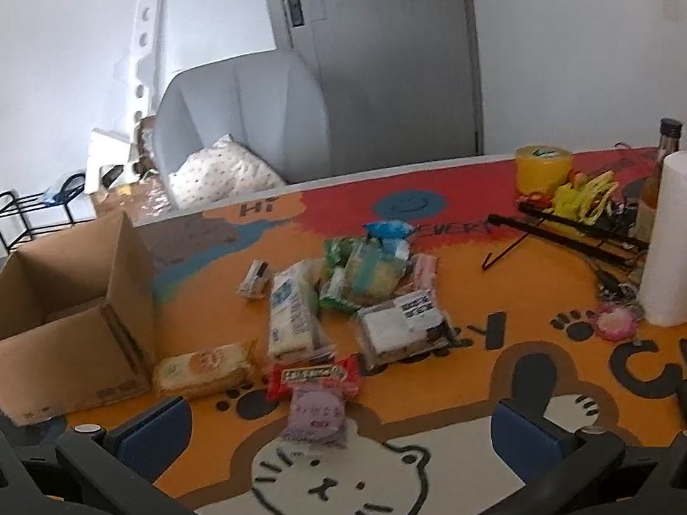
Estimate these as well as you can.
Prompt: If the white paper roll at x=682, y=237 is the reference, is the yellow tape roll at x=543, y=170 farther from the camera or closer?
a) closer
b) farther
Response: b

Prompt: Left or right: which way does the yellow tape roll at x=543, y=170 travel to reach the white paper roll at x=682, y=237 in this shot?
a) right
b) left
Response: a

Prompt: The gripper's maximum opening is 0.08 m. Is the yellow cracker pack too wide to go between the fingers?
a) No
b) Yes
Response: a

